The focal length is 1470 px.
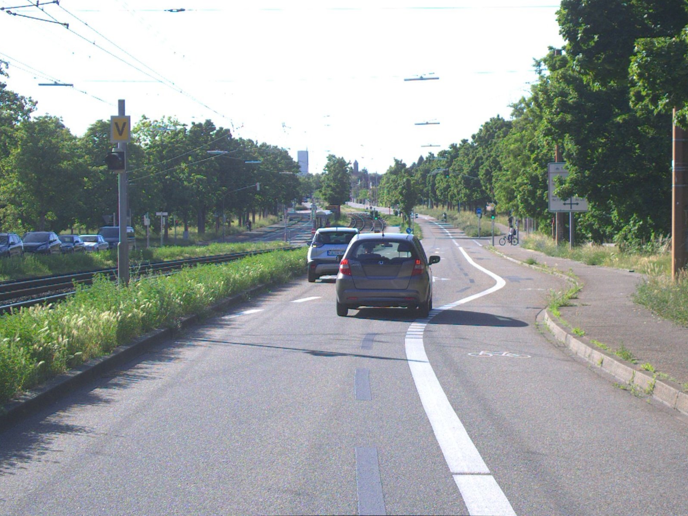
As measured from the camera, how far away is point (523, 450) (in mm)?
10461

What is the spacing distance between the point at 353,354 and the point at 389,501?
10.3m

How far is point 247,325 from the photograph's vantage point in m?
24.4

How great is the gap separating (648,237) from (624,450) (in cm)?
5097

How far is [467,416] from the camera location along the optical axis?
12414 mm

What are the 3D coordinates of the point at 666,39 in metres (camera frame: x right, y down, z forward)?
(5.44, -3.66, 24.78)

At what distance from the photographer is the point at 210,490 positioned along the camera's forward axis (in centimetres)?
878

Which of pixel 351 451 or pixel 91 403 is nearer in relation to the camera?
pixel 351 451

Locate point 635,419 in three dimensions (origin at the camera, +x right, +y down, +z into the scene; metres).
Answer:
(2.45, 1.36, 12.38)

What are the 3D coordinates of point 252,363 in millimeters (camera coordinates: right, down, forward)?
(-1080, 1226, 17335)

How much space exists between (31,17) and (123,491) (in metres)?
22.6

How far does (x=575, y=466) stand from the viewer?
9.77 metres

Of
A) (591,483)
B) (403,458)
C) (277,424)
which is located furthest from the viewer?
(277,424)

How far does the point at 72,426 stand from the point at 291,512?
13.4 feet

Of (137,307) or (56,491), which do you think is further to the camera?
(137,307)

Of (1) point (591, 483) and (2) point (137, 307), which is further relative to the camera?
(2) point (137, 307)

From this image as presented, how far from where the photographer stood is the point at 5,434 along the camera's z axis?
10.9 m

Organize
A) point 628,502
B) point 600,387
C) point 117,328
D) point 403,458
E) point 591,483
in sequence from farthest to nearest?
point 117,328 > point 600,387 > point 403,458 > point 591,483 > point 628,502

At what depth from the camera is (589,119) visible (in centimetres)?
5644

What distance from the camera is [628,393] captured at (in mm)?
14602

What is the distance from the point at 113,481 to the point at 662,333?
13.0m

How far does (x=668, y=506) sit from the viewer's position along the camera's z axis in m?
8.50

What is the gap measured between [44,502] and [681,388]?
717cm
